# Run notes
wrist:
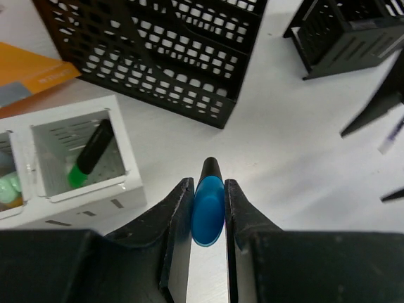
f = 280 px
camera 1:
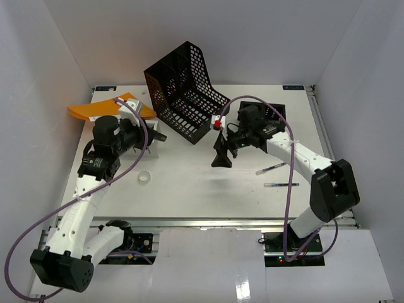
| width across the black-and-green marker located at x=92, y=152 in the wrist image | 21 mm. |
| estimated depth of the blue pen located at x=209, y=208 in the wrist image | 118 mm. |
